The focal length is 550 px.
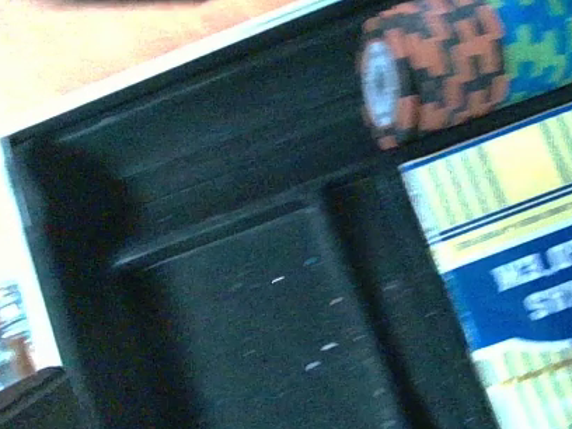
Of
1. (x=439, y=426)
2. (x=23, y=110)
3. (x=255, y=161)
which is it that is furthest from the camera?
(x=23, y=110)

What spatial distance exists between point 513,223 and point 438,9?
6.4 cm

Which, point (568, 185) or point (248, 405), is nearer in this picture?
point (568, 185)

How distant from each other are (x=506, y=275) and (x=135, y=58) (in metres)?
0.15

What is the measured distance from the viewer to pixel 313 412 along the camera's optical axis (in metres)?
0.18

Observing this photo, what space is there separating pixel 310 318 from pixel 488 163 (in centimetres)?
7.6

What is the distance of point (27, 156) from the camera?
17.6 cm

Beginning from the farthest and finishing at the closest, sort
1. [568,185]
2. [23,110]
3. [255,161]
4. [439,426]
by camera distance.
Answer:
1. [23,110]
2. [255,161]
3. [439,426]
4. [568,185]

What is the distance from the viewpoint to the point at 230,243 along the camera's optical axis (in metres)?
0.19

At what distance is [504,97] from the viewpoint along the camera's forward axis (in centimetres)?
15.3

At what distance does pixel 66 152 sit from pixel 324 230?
0.288 feet

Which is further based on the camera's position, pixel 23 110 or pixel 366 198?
pixel 23 110

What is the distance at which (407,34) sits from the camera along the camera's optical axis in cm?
14.8

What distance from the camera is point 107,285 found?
18.2cm

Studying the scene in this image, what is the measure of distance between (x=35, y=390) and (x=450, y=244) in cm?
11.4

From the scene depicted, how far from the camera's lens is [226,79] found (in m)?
0.18

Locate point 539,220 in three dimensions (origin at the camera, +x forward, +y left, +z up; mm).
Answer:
(151, -72, -2)

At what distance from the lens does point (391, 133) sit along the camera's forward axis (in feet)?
0.53

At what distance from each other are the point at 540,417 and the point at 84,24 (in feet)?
0.68

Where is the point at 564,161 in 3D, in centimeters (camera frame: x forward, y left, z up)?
(15.1, -8.0, 1.5)

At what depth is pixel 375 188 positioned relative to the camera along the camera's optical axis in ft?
0.58

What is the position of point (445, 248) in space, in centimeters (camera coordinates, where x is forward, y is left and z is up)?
(15.7, -4.6, -1.0)

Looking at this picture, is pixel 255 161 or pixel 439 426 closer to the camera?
pixel 439 426
